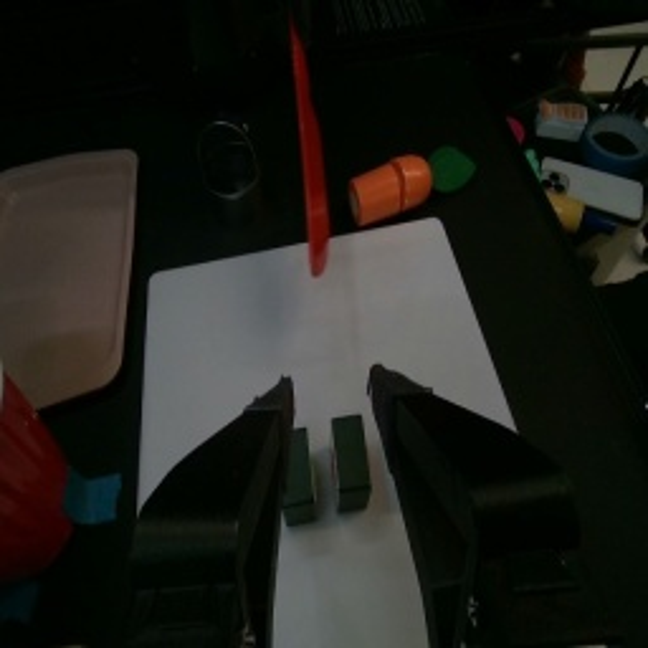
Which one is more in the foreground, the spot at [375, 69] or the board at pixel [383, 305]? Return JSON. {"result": "board at pixel [383, 305]"}
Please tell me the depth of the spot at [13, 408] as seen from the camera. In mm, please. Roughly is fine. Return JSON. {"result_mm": 205}
